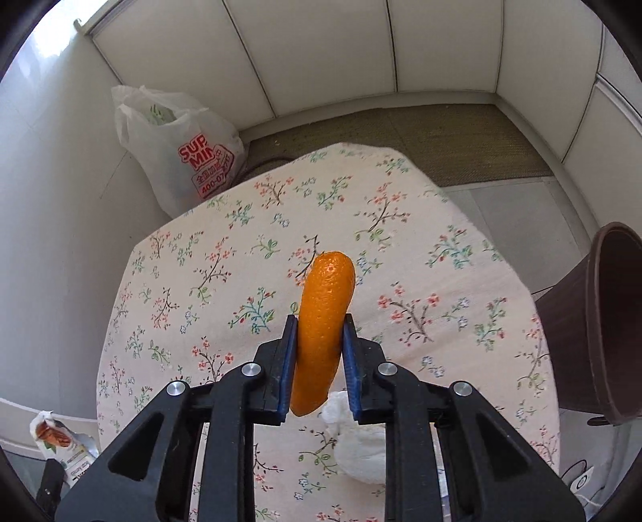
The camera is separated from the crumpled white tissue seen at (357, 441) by 13cm.
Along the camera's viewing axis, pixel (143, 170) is 57cm out.
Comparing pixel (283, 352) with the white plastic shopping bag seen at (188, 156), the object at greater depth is the white plastic shopping bag seen at (188, 156).
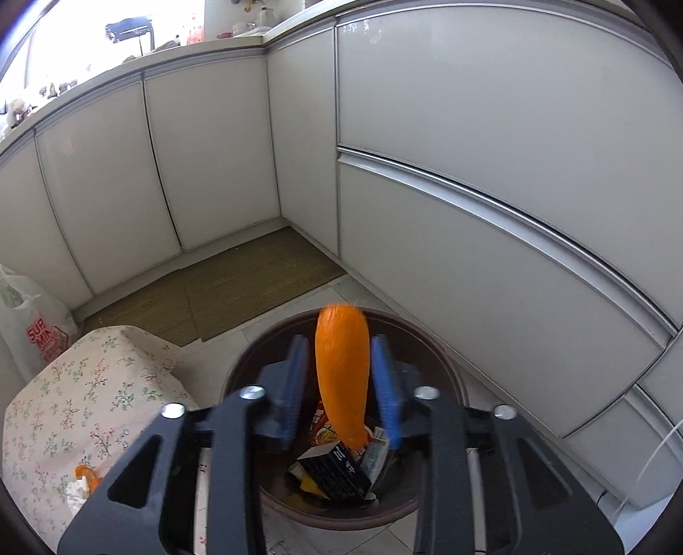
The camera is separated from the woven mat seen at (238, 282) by 83cm.
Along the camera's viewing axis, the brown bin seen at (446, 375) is 26cm out.
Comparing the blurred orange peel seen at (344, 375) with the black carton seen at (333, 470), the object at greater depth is the black carton.
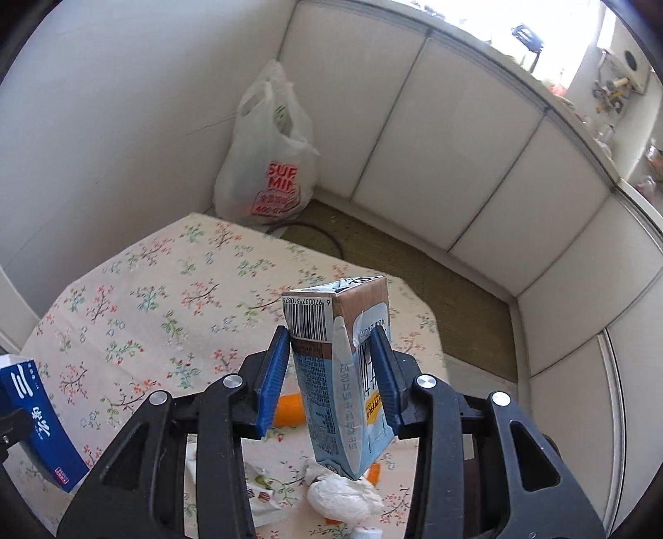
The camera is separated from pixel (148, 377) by 21cm.
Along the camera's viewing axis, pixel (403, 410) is 7cm out.
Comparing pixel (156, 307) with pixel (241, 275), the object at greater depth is pixel (241, 275).
